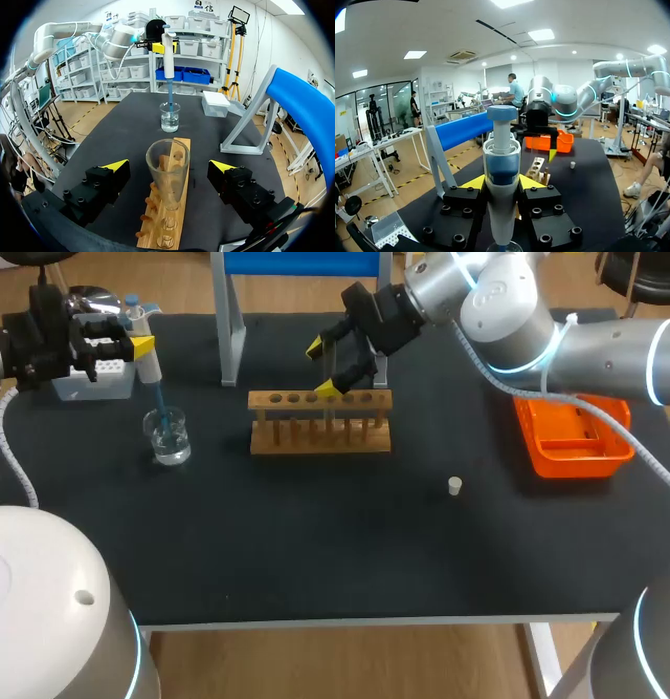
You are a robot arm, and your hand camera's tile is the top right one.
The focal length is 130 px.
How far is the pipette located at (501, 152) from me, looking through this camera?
9cm

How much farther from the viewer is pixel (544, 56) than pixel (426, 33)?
249cm

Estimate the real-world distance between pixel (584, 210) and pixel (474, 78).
659cm

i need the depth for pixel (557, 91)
46cm

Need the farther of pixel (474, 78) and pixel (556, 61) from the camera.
pixel (474, 78)

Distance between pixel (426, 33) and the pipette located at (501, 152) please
311cm

